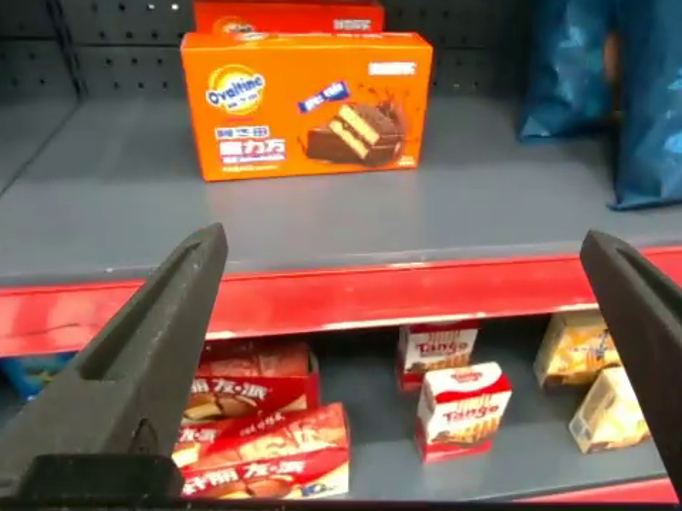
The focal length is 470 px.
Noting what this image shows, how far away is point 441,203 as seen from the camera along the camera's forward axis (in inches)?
13.67

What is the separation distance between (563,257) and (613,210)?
7.1 cm

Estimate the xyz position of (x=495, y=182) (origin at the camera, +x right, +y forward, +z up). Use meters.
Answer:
(0.129, 0.373, 0.061)

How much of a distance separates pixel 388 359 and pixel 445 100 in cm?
38.9

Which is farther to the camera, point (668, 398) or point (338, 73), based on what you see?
point (338, 73)

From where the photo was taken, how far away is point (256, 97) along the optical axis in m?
0.33

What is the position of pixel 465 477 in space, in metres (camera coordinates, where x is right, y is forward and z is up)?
(0.160, 0.575, -0.284)

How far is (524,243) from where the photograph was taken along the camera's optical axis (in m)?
0.31

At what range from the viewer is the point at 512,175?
1.252ft

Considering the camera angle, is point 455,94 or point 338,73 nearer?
point 338,73

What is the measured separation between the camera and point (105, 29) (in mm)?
450

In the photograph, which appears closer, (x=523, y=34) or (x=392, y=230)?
(x=392, y=230)

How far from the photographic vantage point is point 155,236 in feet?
1.01

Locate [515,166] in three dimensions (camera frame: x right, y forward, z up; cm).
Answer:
(15.5, 39.5, 7.9)

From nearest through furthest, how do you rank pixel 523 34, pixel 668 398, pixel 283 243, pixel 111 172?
pixel 668 398, pixel 283 243, pixel 111 172, pixel 523 34

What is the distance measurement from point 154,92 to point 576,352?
620mm

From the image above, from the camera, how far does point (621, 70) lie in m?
0.39

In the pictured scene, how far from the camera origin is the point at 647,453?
23.41 inches

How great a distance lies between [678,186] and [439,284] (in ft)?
0.62

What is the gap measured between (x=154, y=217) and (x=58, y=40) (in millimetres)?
259

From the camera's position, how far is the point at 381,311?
0.31 meters

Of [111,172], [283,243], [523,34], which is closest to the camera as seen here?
[283,243]

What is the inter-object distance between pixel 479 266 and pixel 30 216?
30.7 cm
